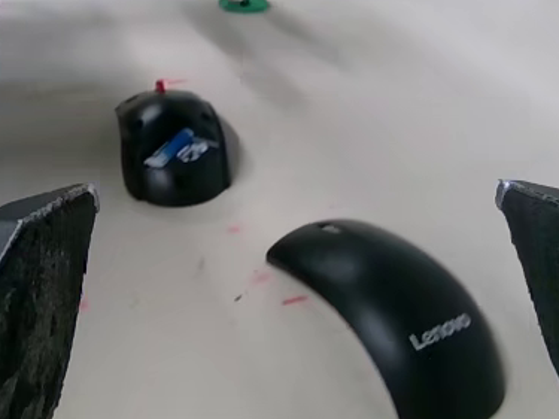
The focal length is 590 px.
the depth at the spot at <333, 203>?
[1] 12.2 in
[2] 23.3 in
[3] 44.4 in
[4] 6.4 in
[1]
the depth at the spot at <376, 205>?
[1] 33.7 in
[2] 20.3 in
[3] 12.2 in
[3]
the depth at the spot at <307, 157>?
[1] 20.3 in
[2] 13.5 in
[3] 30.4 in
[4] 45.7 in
[2]
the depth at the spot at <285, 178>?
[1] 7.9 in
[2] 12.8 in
[2]
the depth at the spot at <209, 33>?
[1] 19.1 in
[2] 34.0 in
[1]
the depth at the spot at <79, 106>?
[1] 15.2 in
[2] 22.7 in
[1]
